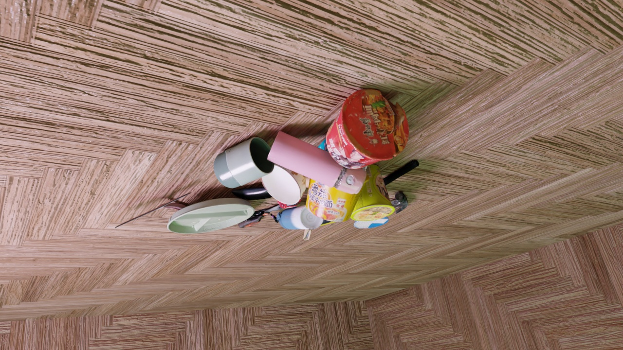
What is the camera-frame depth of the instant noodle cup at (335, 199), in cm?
102.6
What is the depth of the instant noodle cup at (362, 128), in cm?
84.3
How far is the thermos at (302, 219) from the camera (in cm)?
121.5
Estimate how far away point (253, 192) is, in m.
1.132
